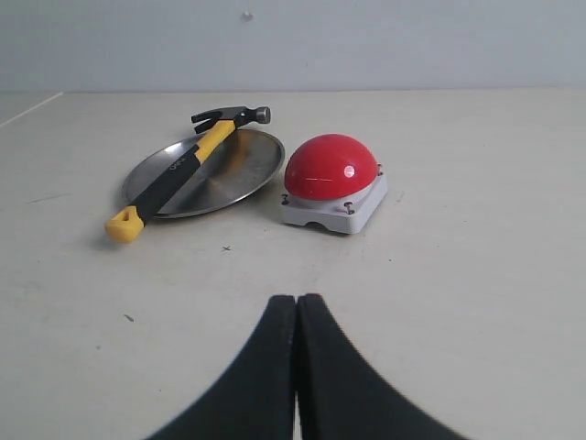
Q: Let me know whether the red button exceeds 4 centimeters in width.
A: Yes
Q: the black grip seen at (174, 178), width
Use centimetres.
A: That'd be about 2.6 centimeters.
Q: Need the farther of the black grip seen at (174, 178) and the red button from the camera.
A: I think the black grip.
Q: What's the camera's distance to the hammer, in centimetres?
A: I'd say 45.0 centimeters.
Q: At what distance from the camera does the silver plate appear, in centimetres?
A: 58.5 centimeters, roughly.
